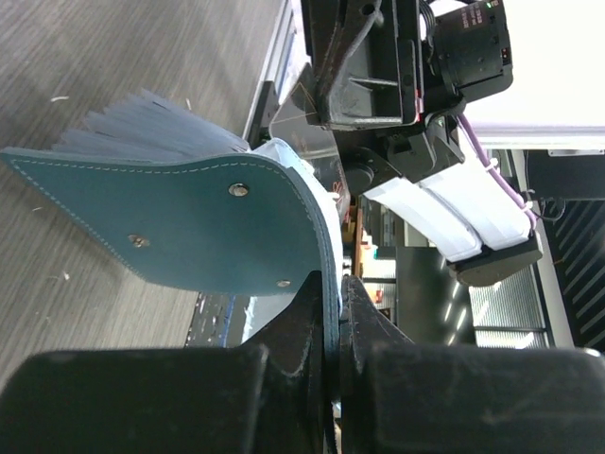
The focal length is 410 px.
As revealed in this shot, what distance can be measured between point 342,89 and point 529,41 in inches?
23.95

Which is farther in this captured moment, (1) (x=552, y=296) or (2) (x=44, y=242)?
(1) (x=552, y=296)

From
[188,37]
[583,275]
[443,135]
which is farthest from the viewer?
[583,275]

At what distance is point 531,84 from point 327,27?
634 mm

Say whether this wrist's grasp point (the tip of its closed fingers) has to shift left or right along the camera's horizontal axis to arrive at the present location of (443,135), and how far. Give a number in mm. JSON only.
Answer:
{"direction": "right", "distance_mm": 120}

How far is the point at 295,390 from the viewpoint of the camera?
0.046 m

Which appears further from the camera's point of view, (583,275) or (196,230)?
(583,275)

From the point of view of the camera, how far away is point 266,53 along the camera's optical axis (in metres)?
0.500

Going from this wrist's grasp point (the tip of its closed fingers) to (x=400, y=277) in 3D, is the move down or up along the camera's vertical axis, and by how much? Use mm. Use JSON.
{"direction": "down", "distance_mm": 487}

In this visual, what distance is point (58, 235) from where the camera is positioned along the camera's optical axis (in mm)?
183

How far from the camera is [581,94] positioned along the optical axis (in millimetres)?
704

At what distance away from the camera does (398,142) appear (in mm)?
363

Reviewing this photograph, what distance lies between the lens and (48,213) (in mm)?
178

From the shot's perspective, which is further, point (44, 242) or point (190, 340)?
point (190, 340)

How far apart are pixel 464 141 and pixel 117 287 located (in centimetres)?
33.1

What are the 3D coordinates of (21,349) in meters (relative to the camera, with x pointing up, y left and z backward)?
(-0.047, 0.108, -0.166)

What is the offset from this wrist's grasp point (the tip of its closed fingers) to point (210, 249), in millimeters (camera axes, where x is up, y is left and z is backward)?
(10, 48, -21)

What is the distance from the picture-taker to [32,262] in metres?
0.171

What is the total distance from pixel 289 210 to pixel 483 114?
733mm

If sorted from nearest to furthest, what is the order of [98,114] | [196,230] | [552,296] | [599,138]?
1. [196,230]
2. [98,114]
3. [599,138]
4. [552,296]

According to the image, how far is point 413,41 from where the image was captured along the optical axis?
0.250 meters

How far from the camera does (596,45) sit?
63.5 cm

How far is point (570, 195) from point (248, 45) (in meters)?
0.763

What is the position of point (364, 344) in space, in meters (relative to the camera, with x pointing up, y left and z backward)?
(-0.023, -0.012, -0.079)

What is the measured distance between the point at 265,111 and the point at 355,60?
0.836ft

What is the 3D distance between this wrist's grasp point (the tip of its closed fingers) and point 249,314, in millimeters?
298

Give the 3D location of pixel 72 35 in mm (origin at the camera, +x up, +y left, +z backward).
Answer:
(85, 102, -190)
